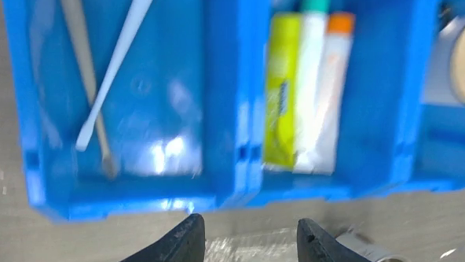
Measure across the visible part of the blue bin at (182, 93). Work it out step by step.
Physical size ≈ 15.0 cm
Opposite edges: (17, 104), (251, 104)
Apparent size = 251 − 17 = 234 px
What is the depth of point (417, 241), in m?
0.51
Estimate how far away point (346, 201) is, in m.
0.45
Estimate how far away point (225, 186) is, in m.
0.29
